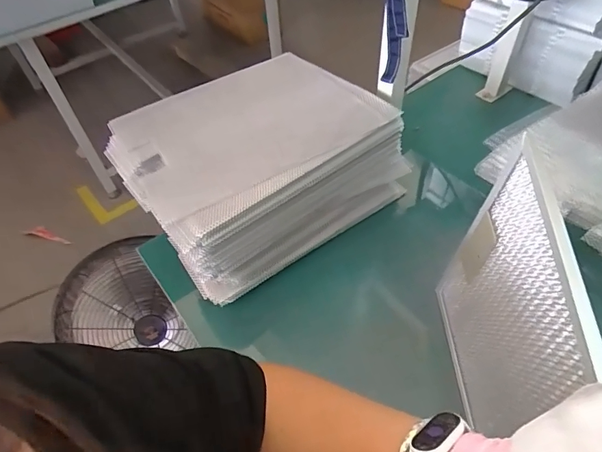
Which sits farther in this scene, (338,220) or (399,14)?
(338,220)

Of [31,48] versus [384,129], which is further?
[31,48]

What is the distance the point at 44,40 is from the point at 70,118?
45.97 inches

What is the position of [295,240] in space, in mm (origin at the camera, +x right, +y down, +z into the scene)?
(-7, 21, 602)

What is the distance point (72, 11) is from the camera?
4.062 feet

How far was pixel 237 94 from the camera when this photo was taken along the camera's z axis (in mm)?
649

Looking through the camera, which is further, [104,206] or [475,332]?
[104,206]

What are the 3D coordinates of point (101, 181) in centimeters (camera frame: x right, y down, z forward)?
(-80.9, -17.9, 170.5)

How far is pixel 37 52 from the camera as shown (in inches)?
54.09

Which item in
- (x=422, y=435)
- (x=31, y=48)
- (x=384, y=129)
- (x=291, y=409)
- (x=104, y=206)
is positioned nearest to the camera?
(x=422, y=435)

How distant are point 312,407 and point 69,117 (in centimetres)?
161.4

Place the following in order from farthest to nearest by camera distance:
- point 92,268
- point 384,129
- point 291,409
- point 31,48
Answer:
point 31,48, point 92,268, point 384,129, point 291,409

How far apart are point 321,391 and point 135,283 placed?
0.838 meters

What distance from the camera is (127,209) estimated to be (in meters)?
1.747

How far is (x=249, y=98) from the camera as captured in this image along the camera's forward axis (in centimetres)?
66.2

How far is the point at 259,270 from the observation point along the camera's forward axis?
1.941 feet

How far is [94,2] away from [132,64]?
1041mm

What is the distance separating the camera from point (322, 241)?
2.112ft

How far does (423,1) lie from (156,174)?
217.0 cm

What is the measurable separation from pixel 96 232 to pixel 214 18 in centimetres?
163.8

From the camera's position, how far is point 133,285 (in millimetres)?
1076

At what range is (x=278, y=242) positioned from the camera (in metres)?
0.578

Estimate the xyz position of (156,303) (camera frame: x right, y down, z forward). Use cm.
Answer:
(-37.5, 20.0, 109.3)
